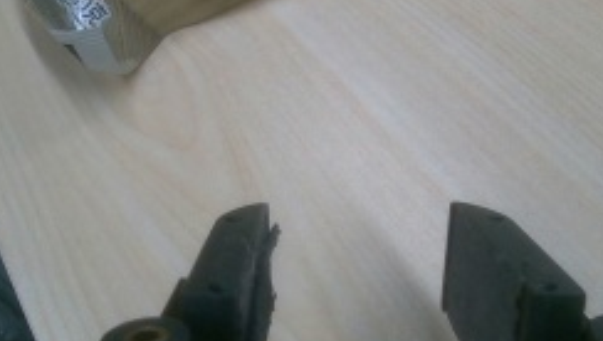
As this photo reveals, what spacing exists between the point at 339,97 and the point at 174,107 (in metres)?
0.05

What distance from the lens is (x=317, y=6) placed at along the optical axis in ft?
0.59

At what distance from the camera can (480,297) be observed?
8.5 cm

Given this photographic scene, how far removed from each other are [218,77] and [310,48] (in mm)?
30

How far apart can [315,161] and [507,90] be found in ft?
0.19

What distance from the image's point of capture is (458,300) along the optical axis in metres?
0.10

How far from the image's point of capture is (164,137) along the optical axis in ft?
0.54

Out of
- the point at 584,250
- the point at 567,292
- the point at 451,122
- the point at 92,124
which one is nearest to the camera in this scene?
the point at 567,292

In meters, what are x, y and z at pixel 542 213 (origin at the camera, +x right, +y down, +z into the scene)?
(0.060, 0.011, 0.131)

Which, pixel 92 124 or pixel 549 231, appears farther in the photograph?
pixel 92 124

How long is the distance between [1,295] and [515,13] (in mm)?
211

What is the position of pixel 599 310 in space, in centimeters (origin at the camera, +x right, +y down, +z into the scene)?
(6.7, 3.2, 11.8)

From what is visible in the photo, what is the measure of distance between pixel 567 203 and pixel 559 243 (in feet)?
0.04

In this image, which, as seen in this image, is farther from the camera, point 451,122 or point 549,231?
point 451,122

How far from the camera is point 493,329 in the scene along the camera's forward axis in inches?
3.12

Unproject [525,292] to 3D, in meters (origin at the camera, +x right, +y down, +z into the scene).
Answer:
(0.030, 0.017, 0.071)

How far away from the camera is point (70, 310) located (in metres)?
0.14

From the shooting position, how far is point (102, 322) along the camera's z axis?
0.458 feet

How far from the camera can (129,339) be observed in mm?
65

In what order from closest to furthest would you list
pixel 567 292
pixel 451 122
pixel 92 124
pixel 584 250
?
pixel 567 292 < pixel 584 250 < pixel 451 122 < pixel 92 124

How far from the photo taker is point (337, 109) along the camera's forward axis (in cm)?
15.8

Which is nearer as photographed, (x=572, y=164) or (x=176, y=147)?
(x=572, y=164)

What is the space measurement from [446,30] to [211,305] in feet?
0.41
